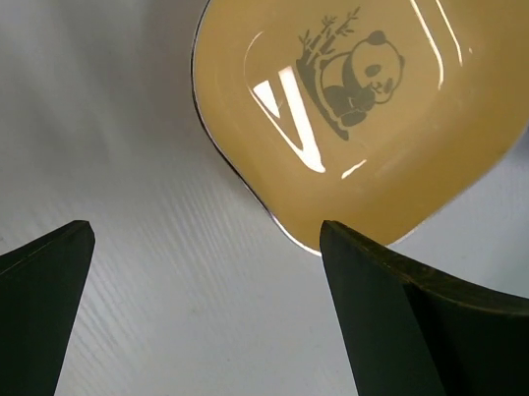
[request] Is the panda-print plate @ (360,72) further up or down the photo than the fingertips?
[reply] In the photo, the panda-print plate @ (360,72) appears further up.
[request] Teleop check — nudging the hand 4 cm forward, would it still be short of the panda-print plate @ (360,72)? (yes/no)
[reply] yes
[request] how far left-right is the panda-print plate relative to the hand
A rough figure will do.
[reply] The side offset from the fingertips to the panda-print plate works out to 7 cm to the right.
